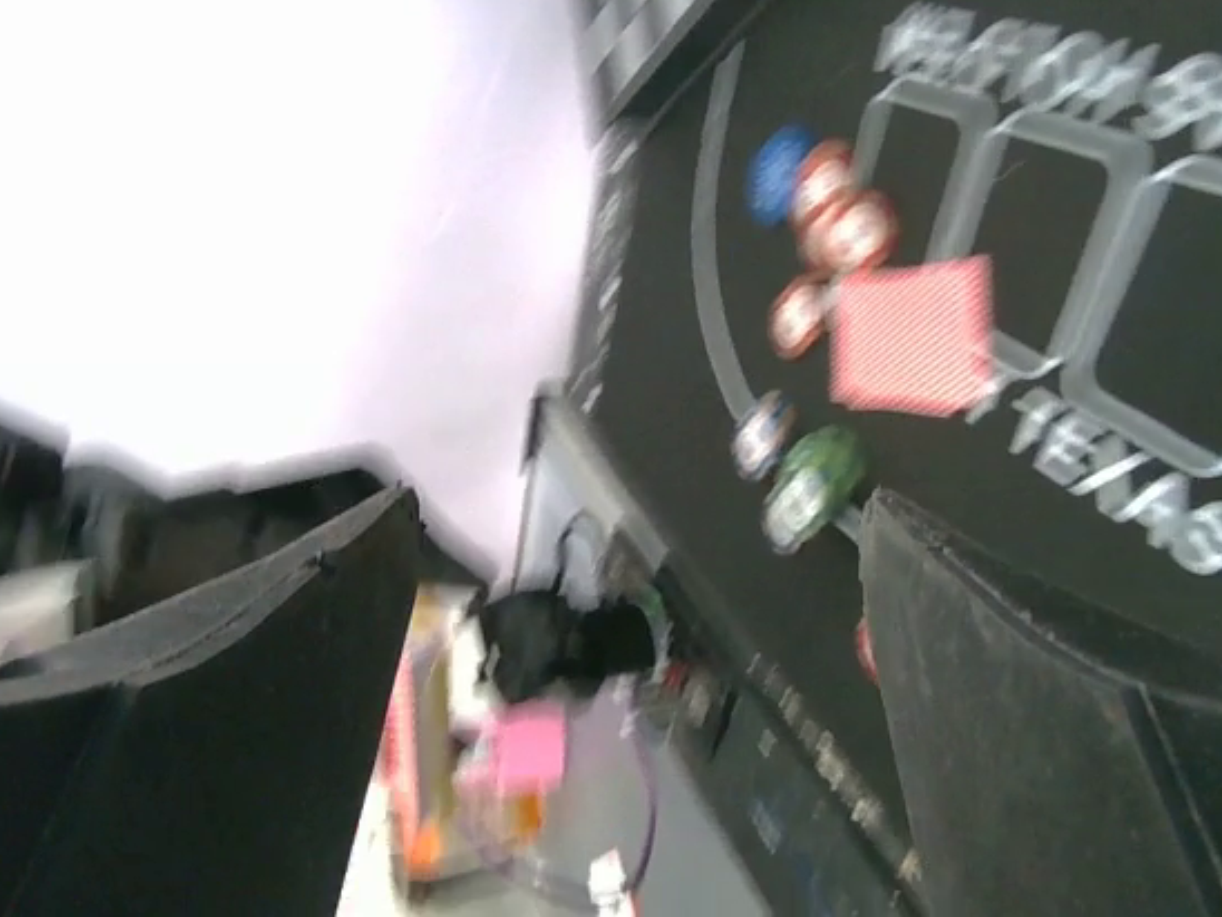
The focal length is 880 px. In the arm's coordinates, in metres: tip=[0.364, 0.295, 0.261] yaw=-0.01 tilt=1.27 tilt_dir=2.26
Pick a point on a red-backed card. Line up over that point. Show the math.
Red-backed card: at (908, 326)
Going straight down, the gripper lands: right of the image
Gap right in the image ≈ -0.197 m
Gap up in the image ≈ 0.040 m
Image right, in the arm's axes = (cos(yaw), sin(yaw)) = (cos(-0.01), sin(-0.01)) = (1.000, -0.010)
Image up, in the arm's axes = (-sin(yaw), cos(yaw)) = (0.010, 1.000)
Move = gap right · image right + gap up · image up = -0.197 · (1.000, -0.010) + 0.040 · (0.010, 1.000) = (-0.197, 0.042) m
Target = tip + move = (0.364, 0.295) + (-0.197, 0.042) = (0.167, 0.337) m
Length of the move = √((-0.197)² + 0.042²) = 0.201 m
Lined up already (within 0.02 m)? 0.201 ≥ 0.02, so no
